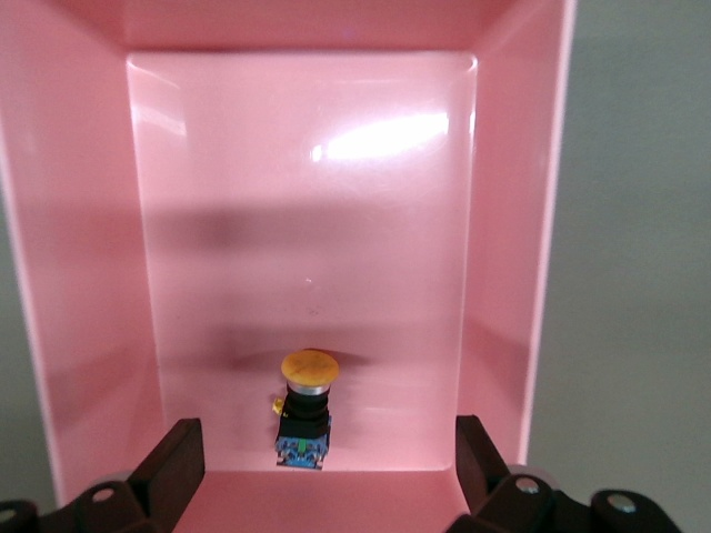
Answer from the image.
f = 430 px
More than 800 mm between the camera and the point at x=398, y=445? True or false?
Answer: false
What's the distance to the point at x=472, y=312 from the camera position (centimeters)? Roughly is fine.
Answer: 27 cm or so.
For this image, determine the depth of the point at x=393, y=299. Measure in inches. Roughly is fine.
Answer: Estimated at 12 in.
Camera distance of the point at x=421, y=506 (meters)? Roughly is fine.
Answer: The depth is 0.30 m.
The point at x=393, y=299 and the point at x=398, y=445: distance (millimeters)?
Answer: Roughly 116 mm in a straight line.
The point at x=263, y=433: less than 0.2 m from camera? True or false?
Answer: false
